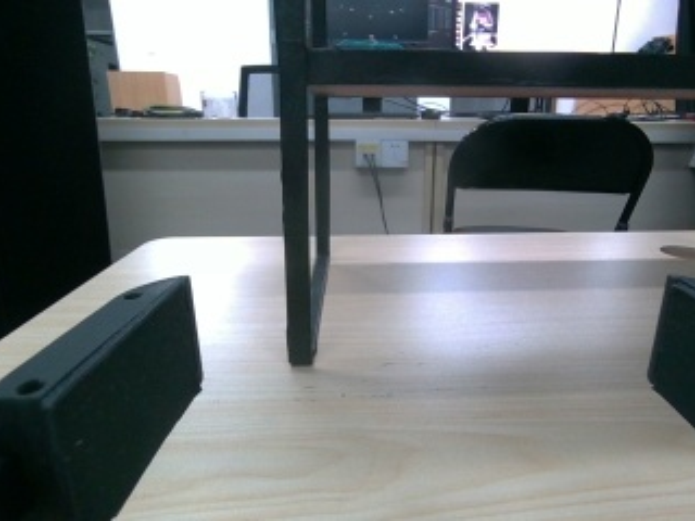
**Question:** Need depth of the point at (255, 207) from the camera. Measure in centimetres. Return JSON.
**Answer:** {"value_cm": 154.8}

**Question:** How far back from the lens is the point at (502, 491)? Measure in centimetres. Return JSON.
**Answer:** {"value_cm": 17.9}

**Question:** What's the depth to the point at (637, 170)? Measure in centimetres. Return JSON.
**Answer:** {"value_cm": 99.5}

